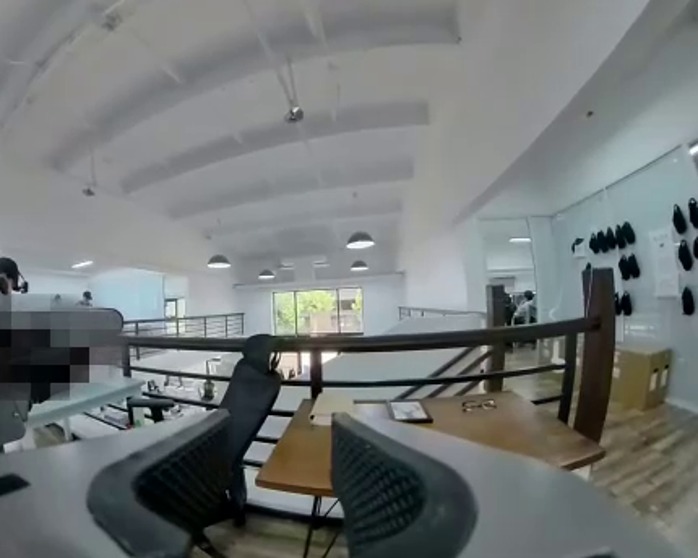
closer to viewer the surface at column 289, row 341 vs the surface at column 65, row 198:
the surface at column 289, row 341
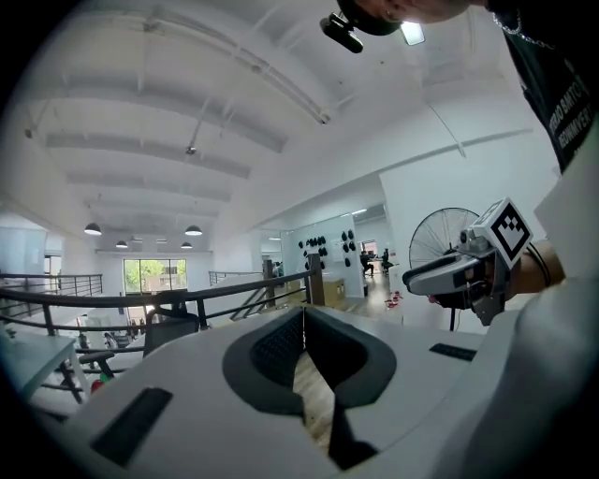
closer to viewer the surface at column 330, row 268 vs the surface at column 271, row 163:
the surface at column 271, row 163
